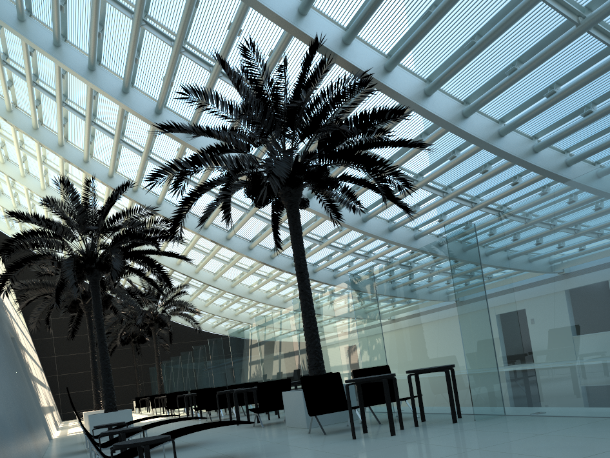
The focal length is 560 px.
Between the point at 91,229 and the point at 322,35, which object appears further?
the point at 91,229

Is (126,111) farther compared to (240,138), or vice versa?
(126,111)

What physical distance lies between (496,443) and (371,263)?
57.2 ft

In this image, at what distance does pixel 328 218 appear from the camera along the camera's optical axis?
17483 mm

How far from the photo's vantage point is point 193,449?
8.26m

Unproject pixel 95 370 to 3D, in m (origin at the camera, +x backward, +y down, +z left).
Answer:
(-19.03, 4.86, 7.30)

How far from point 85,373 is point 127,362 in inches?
107

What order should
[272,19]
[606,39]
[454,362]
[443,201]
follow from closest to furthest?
[454,362] < [606,39] < [272,19] < [443,201]

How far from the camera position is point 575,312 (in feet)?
20.6

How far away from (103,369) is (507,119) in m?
11.1

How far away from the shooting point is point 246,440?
8.49 metres

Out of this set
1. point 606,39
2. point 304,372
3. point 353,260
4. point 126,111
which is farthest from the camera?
point 353,260

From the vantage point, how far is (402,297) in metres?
9.47

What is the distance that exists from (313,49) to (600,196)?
19.4 feet

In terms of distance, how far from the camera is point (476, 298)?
753 cm

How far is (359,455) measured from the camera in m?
5.62

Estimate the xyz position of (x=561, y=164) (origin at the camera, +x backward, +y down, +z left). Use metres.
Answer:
(-12.96, -1.39, -5.71)

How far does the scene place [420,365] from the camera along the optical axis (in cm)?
899

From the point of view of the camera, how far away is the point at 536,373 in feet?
22.1

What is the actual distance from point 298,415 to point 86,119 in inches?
507

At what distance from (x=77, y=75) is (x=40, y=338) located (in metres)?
25.2

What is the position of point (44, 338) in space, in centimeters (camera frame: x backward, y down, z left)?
(-3567, 700, 1676)
